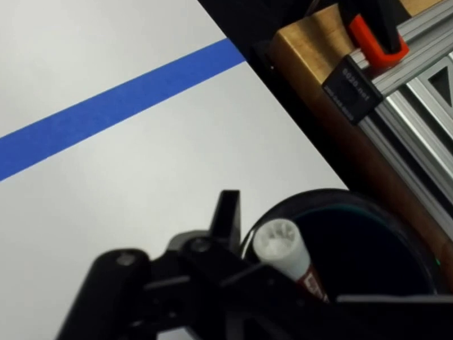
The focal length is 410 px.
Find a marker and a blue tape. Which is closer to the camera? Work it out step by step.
Marker: at (284, 248), depth ≈ 15.6 cm
Blue tape: at (70, 124), depth ≈ 25.5 cm
Comparison: 15.6 < 25.5
Answer: marker
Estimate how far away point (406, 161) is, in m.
0.279
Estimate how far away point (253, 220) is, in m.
0.268
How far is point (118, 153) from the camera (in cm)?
25.8
